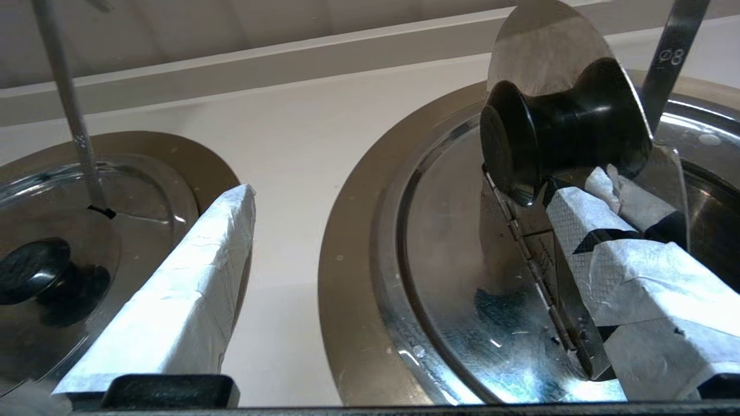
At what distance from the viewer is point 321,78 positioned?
33.0 cm

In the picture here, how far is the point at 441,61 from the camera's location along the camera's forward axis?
0.320 meters

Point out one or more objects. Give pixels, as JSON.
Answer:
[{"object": "black knob", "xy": [555, 133]}, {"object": "stainless lid", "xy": [451, 242]}]

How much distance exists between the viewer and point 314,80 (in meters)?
0.331

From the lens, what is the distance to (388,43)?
30.9 cm

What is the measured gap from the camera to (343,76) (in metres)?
0.327

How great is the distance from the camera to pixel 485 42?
1.034ft

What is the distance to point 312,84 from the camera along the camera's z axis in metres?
0.330

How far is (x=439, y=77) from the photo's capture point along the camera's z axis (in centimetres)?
31.5
